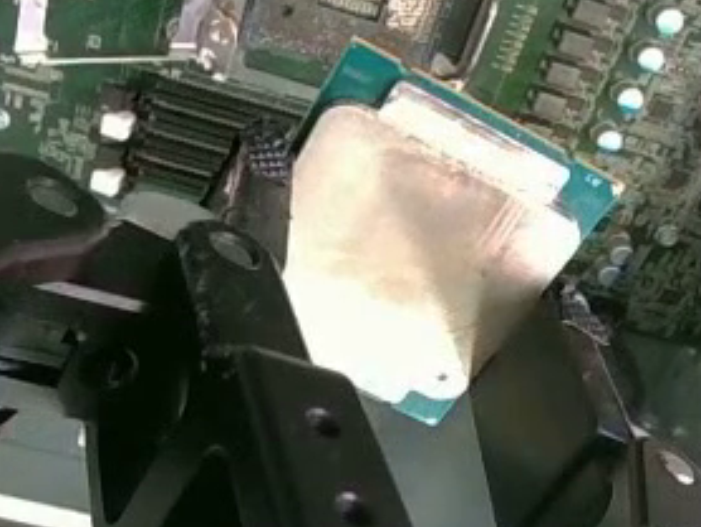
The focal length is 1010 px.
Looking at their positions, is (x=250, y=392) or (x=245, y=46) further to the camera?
(x=245, y=46)

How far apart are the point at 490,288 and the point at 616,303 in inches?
9.01

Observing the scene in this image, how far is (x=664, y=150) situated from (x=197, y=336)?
26.6 centimetres

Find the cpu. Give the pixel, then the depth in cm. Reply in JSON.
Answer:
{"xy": [404, 220], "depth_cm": 14.3}

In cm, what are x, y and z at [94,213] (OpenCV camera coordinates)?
(-2.7, -0.5, 10.5)

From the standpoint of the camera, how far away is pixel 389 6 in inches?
11.97

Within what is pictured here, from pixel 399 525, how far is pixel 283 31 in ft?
0.81

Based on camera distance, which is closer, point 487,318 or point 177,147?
point 487,318

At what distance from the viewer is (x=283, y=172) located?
0.14 meters

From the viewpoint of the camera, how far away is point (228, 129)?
1.069 feet

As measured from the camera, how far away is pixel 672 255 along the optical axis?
353 mm

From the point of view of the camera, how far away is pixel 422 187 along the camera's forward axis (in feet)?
0.46

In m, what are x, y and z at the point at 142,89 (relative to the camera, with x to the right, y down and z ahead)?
(-0.066, -0.055, 0.319)

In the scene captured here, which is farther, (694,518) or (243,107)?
(243,107)

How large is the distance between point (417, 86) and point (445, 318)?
34 mm

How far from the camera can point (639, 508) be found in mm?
109

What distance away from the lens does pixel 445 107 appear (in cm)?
14.1

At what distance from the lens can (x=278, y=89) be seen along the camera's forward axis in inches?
12.55
